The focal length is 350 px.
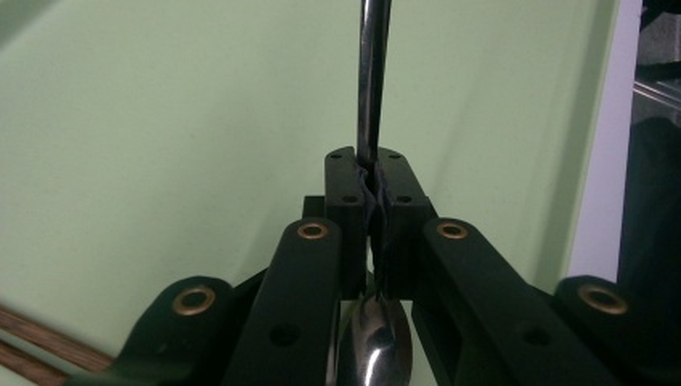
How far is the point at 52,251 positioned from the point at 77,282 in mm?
16

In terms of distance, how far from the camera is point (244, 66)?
170 mm

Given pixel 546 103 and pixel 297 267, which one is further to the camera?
pixel 546 103

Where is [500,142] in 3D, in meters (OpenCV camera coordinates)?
(0.078, -0.025, 0.169)

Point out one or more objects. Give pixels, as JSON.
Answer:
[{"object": "spoon", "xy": [371, 89]}]

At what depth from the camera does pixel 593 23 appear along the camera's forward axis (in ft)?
0.687

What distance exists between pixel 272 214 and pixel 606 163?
16.4 cm

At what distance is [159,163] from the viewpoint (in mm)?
147

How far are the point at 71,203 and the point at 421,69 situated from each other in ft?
0.556

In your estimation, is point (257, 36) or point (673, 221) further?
point (673, 221)

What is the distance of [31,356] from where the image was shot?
0.114 meters

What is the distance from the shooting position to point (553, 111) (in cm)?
18.0

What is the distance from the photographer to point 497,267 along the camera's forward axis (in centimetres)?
6.6

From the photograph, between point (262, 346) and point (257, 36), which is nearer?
point (262, 346)

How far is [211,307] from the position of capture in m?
0.059

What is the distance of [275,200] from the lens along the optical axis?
14.6cm

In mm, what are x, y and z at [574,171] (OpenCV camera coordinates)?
(112, -11, 167)

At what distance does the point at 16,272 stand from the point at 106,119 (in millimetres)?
68
